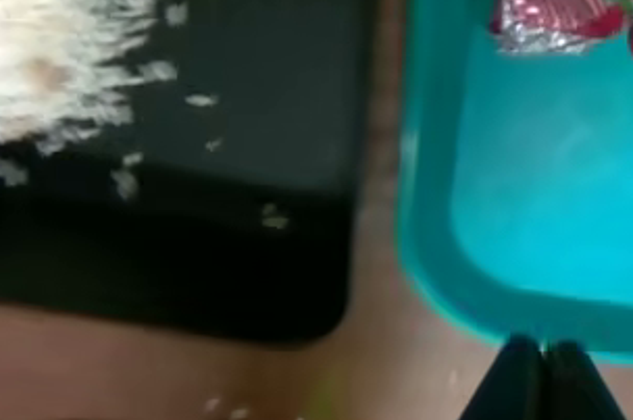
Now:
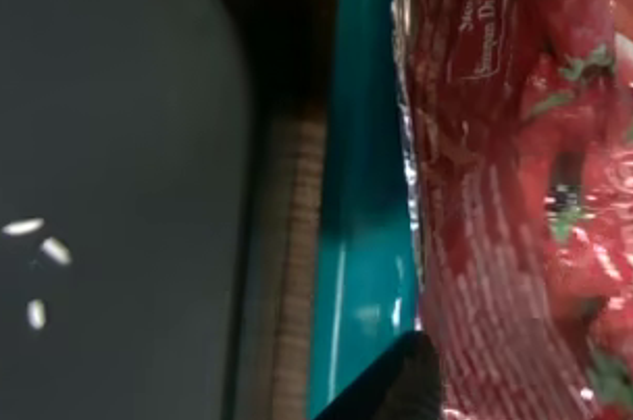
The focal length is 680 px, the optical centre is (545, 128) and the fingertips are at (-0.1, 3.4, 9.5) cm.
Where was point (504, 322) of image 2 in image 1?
out of view
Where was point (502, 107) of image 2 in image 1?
out of view
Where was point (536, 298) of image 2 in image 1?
out of view
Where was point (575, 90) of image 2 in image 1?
out of view
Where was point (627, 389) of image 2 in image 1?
[625, 0]
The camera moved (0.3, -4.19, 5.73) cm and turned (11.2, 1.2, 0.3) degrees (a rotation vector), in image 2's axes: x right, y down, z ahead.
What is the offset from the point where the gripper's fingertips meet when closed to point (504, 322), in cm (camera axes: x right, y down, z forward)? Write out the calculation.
In image 1: out of view, so can't triangulate
Estimated depth ~ 10.1 cm
Right of the camera = (x - centre x) * depth / focal length = (504 - 545) * 10.1 / 680 = -0.6 cm
Down from the camera = (y - centre y) * depth / focal length = (322 - 128) * 10.1 / 680 = 2.9 cm
From the fingertips = (right, down, depth) - fingertips = (-0.6, 2.9, 10.1) - (-0.1, 3.4, 9.5) = (-0.5, -0.5, 0.6) cm
If I closed now, would that point be between the fingertips? maybe
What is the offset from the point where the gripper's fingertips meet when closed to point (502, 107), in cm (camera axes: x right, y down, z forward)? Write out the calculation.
In image 1: out of view, so can't triangulate
Estimated depth ~ 9.1 cm
Right of the camera = (x - centre x) * depth / focal length = (502 - 545) * 9.1 / 680 = -0.6 cm
Down from the camera = (y - centre y) * depth / focal length = (107 - 128) * 9.1 / 680 = -0.3 cm
From the fingertips = (right, down, depth) - fingertips = (-0.6, -0.3, 9.1) - (-0.1, 3.4, 9.5) = (-0.5, -3.7, -0.4) cm
If I closed now, would that point be between the fingertips? no
